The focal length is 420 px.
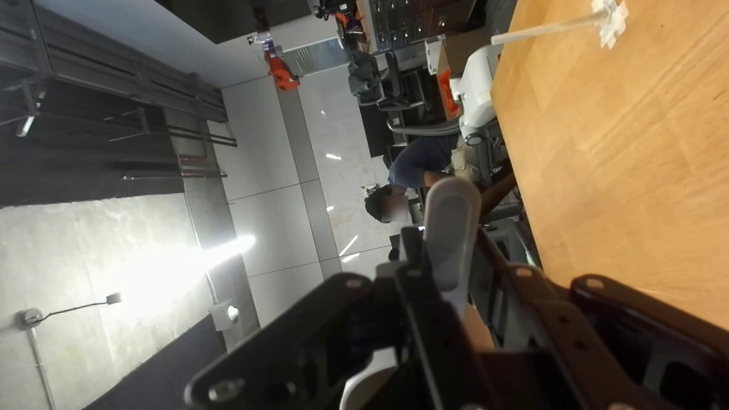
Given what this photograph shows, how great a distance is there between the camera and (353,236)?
17.167 feet

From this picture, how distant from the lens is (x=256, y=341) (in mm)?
96

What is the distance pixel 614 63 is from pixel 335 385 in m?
0.371

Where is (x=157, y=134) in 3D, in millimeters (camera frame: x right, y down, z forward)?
(-2383, -836, 4769)

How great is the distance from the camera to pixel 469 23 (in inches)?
130.94

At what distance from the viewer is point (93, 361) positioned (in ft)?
11.865

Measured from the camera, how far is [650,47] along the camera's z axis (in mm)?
307

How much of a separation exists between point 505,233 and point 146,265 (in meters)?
3.711

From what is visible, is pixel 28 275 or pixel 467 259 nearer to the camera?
pixel 467 259

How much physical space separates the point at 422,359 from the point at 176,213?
5.299 m

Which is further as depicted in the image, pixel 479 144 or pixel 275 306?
pixel 275 306

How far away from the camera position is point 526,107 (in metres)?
0.605

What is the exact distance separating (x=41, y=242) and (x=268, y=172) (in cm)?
253.4

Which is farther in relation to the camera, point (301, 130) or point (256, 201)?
point (256, 201)

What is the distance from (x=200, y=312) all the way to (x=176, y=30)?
3129 millimetres

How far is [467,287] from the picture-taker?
6.19 inches

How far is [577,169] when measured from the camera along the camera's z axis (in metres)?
0.482

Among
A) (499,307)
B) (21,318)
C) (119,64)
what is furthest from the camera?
(119,64)

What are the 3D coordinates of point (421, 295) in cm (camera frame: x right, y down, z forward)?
(1.5, 2.4, 11.2)

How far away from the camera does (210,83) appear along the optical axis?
5201 mm

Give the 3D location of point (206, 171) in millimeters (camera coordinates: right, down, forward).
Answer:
(-2079, -471, 5432)

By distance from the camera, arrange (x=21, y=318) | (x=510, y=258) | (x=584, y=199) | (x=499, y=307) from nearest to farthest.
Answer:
(x=499, y=307)
(x=584, y=199)
(x=510, y=258)
(x=21, y=318)

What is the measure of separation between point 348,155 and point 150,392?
128.62 inches
